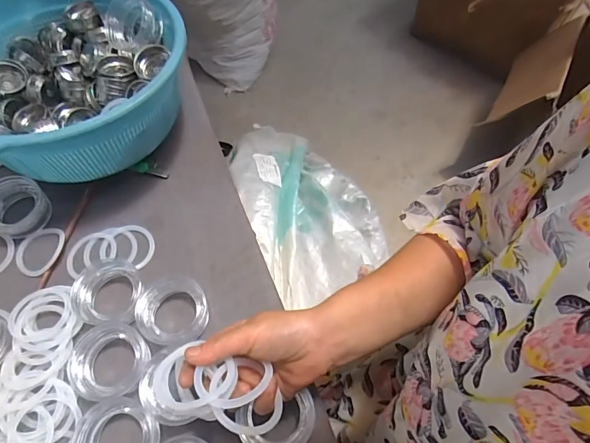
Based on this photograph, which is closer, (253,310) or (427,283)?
(427,283)

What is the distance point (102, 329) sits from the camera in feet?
1.26

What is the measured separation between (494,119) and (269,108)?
2.431 ft

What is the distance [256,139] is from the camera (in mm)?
1014

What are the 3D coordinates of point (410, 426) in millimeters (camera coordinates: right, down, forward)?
(96, 171, 330)

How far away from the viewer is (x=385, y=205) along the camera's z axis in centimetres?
125.6

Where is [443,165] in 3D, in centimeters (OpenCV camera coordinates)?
(50.4, -18.9, 134.3)

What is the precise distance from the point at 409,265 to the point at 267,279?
0.16 metres

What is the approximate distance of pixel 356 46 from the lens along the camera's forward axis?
160.2cm

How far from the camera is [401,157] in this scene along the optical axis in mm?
1348

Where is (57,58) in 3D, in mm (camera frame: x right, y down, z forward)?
(-299, -204, 496)

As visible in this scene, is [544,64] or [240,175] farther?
[544,64]

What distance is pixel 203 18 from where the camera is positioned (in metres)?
1.28

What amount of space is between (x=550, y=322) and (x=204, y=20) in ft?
4.46

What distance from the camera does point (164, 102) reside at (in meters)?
0.45

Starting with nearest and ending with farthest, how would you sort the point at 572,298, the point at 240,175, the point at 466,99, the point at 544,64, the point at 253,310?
the point at 572,298 < the point at 253,310 < the point at 240,175 < the point at 544,64 < the point at 466,99

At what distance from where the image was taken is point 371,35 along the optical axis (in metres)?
1.62

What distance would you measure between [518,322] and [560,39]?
4.410ft

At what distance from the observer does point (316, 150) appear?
1320mm

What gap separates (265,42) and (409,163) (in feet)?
2.29

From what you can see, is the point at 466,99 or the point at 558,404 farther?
the point at 466,99

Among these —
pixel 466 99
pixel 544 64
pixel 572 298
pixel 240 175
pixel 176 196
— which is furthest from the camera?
pixel 466 99

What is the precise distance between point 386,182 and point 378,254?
30.2 centimetres
